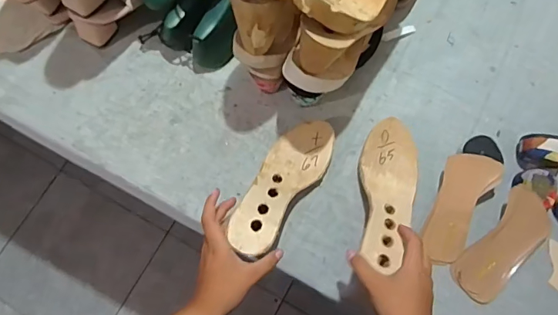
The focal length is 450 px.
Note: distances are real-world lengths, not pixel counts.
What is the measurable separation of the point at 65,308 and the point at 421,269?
1131 mm

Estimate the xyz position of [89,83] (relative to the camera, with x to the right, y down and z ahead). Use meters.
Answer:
(-0.296, -0.115, 0.704)

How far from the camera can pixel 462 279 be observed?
2.028 feet

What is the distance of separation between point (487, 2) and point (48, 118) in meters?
0.726

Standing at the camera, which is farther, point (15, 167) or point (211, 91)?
point (15, 167)

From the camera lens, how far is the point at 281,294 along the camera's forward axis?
1.308m

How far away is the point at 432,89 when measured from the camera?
711 mm

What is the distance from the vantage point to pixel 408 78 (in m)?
0.718

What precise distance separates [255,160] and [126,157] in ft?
0.622

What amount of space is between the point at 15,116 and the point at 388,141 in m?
0.557

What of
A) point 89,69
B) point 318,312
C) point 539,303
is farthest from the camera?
point 318,312

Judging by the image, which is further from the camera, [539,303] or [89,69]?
[89,69]

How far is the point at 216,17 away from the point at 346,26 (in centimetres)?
24.9

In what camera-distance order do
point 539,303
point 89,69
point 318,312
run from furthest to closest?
point 318,312 > point 89,69 > point 539,303

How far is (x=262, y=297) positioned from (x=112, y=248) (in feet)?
1.538

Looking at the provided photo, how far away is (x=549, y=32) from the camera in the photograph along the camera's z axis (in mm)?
737

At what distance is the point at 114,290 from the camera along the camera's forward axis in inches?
51.21

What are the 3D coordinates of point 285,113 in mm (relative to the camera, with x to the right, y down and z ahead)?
(10, -67, 692)

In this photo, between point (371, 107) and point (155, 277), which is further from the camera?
point (155, 277)

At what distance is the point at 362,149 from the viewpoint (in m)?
0.655

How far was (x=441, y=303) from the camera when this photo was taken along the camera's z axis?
61.1cm

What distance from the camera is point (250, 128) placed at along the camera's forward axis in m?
0.686

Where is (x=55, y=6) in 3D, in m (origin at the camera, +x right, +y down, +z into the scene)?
(-0.353, -0.238, 0.711)
